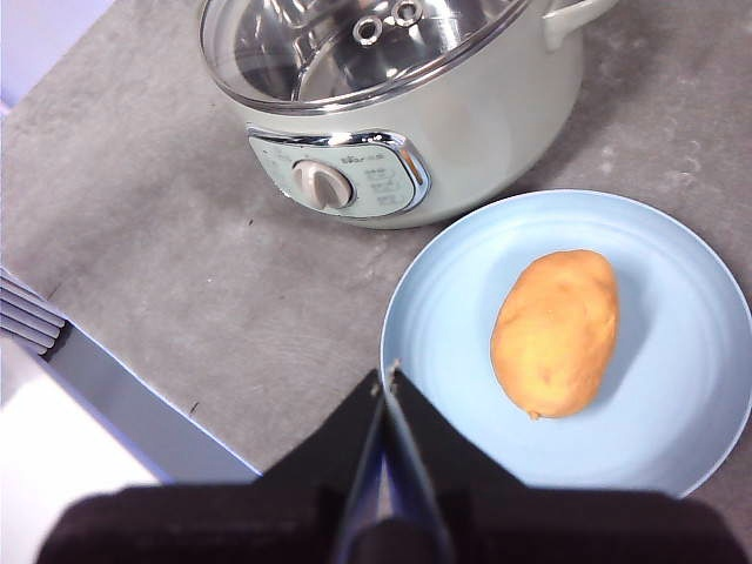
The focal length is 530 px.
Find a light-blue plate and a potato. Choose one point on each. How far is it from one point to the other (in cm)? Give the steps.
Light-blue plate: at (666, 416), depth ≈ 28.2 cm
Potato: at (557, 322), depth ≈ 26.6 cm
Offset across the image ≈ 8.1 cm
Depth offset = 28.2 − 26.6 = 1.6 cm
Distance = √(offset across the image² + depth offset²) = √(8.1² + 1.6²) = 8.3 cm
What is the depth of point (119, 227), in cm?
51.1
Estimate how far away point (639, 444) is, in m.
0.28
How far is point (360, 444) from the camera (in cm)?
9.2
